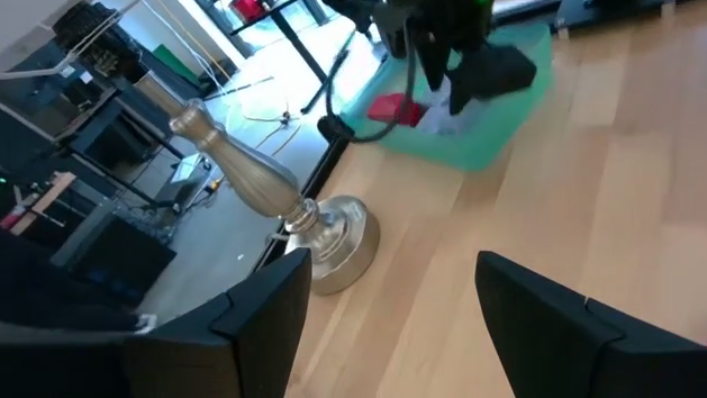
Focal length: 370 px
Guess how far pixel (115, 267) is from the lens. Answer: Its depth is about 245.5cm.
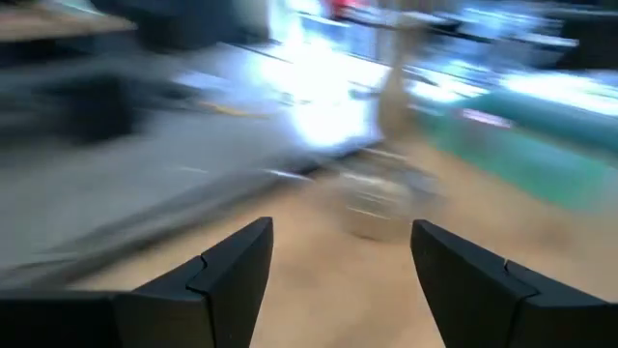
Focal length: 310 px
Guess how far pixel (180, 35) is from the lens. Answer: Its depth is about 346.1cm.
